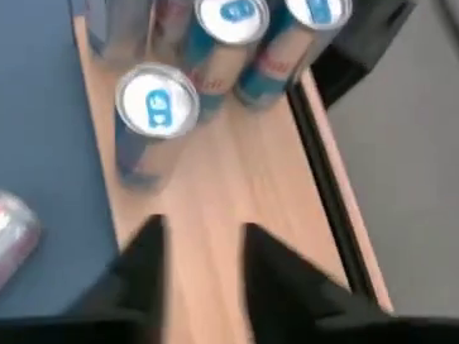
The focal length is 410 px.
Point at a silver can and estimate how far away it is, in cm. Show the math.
Pixel: (232, 12)
Edges: (188, 33), (245, 63)
Size in pixels = √((245 − 188)² + (63 − 33)²) = 64 px
Physical size ≈ 4.6 cm
Depth = focal length × physical size / size in pixels = 410 × 4.6 / 64 = 29.5 cm
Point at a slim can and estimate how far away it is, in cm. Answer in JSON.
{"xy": [156, 94], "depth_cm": 26.3}
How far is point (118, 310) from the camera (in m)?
0.062
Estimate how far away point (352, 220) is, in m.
0.409
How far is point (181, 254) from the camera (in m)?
0.367
